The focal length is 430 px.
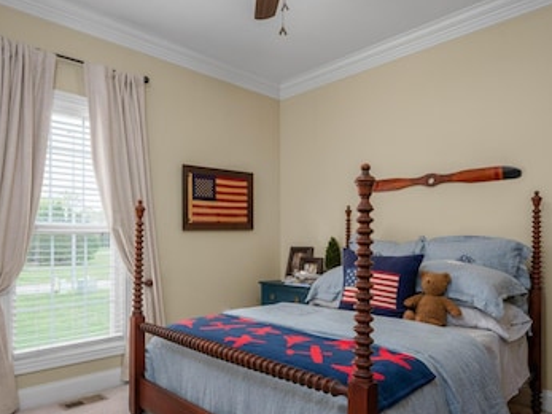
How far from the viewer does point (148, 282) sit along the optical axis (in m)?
3.33

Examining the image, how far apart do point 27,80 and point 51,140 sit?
1.37 ft

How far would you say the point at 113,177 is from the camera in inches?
126

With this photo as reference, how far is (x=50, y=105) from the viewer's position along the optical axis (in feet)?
9.60

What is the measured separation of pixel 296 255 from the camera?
14.0ft

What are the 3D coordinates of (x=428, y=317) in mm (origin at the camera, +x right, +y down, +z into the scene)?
(855, 633, 2453)

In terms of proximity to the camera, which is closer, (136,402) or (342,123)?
(136,402)

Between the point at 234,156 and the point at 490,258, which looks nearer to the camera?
the point at 490,258

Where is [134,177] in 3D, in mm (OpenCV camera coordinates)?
(-1127, -225, 3341)

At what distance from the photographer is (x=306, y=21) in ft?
11.2

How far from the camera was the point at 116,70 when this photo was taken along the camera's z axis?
338 cm

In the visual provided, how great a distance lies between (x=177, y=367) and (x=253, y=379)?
0.55m

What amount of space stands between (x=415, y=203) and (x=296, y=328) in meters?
1.87

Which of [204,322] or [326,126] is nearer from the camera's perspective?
[204,322]

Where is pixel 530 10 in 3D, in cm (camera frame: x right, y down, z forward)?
(171, -132, 319)

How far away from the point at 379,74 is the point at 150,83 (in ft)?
6.50

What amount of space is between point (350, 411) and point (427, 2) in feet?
9.65

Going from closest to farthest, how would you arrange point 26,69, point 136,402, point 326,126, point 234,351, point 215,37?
1. point 234,351
2. point 136,402
3. point 26,69
4. point 215,37
5. point 326,126

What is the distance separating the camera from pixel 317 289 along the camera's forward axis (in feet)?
10.4

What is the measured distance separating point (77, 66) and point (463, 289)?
3033 mm

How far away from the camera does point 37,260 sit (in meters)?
2.90

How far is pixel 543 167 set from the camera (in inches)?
120

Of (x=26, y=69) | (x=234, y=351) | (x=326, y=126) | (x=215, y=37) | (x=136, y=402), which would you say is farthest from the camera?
(x=326, y=126)
